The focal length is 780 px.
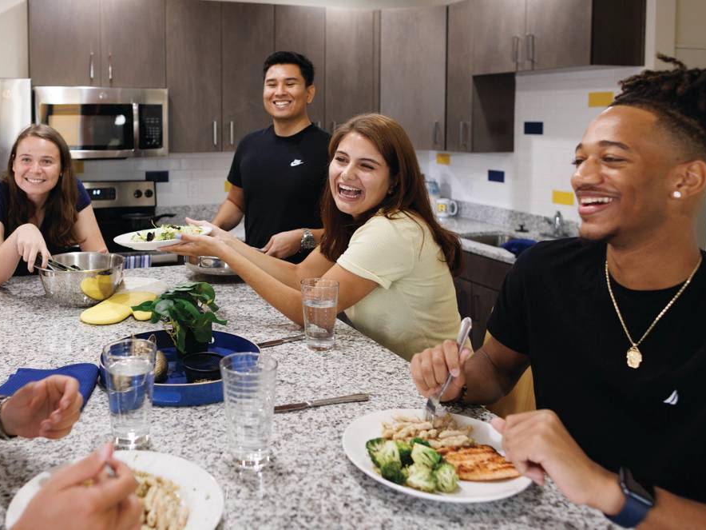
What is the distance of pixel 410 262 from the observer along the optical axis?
217 cm

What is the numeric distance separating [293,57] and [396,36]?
1.65m

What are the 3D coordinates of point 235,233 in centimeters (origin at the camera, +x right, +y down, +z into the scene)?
(-73, -19, 484)

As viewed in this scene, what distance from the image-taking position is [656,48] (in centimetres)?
374

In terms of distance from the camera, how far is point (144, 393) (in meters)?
1.35

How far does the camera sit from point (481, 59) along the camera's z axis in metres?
4.47

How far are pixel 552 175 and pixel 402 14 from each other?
4.75ft

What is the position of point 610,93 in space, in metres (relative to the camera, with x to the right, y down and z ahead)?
(1.30, -0.86, 3.94)

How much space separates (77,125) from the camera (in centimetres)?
442

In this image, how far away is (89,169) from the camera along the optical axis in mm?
4891

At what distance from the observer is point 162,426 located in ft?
4.75

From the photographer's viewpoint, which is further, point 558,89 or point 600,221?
point 558,89

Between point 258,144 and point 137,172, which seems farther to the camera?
point 137,172

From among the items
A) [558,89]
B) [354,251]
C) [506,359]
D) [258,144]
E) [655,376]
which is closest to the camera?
[655,376]

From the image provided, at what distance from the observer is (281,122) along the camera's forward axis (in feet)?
11.8

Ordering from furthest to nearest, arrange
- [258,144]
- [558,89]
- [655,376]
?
[558,89]
[258,144]
[655,376]

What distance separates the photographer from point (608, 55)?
3707mm

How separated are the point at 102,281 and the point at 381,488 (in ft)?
4.68

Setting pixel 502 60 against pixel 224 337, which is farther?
pixel 502 60

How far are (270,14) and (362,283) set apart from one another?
316 centimetres

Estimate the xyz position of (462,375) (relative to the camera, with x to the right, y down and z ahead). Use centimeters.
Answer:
(22, 22, 155)

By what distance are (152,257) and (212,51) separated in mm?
1314

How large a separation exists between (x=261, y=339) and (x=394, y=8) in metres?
3.75
